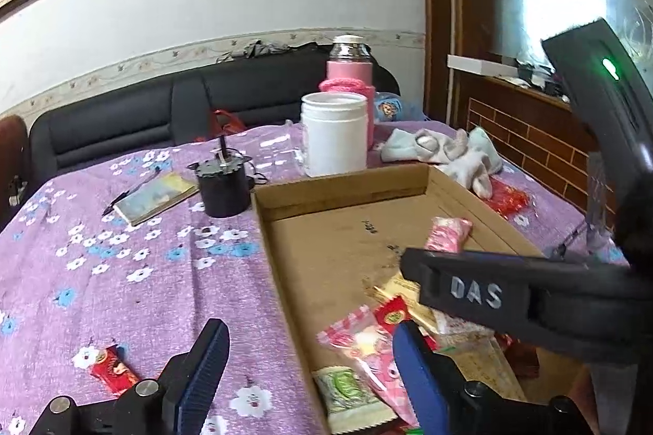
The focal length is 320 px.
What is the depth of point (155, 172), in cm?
47.2
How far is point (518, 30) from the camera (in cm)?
92.1
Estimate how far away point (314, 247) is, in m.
0.29
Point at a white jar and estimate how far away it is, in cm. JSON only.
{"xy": [334, 119], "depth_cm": 35.9}
